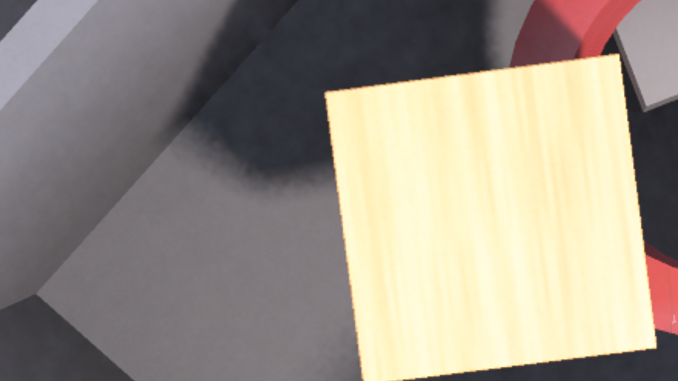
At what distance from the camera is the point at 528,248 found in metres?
0.339

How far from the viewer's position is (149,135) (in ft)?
1.473

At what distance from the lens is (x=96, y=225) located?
497 millimetres

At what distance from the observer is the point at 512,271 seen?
1.113 feet

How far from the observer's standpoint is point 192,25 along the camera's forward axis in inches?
14.67

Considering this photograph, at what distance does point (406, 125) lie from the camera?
13.40 inches

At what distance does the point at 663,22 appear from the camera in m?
0.424
